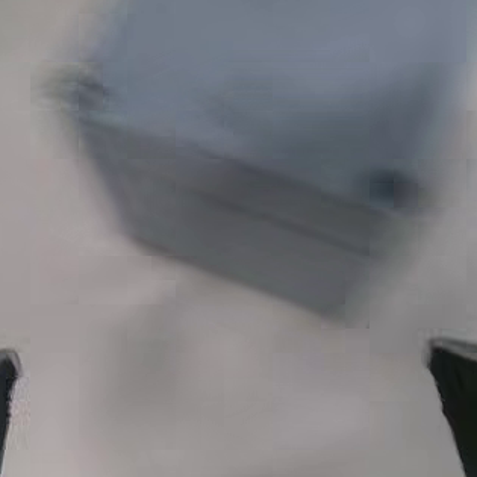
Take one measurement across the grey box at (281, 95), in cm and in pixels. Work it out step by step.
Real span ≈ 6.7 cm
Edges: (103, 34), (440, 150)
Span in the image = √((440 - 103)² + (150 - 34)²) = 356 px
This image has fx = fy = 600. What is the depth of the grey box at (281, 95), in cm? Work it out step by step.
Depth = focal length × real span / span in the image = 600 × 6.7 / 356 = 11.3 cm
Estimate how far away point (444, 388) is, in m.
0.096
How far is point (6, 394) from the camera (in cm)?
9.5
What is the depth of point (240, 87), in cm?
11.1
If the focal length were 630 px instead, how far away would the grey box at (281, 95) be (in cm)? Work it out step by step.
Depth = focal length × real span / span in the image = 630 × 6.7 / 356 = 11.9 cm
